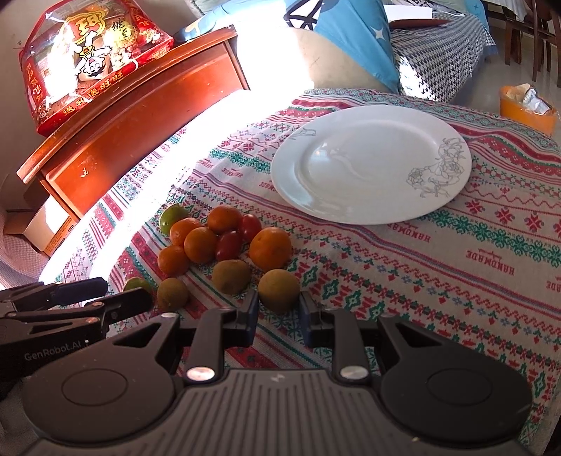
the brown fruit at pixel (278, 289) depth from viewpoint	138 millimeters.
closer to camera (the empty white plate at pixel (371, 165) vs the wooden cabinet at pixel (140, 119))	The empty white plate.
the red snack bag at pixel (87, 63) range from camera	377 millimeters.
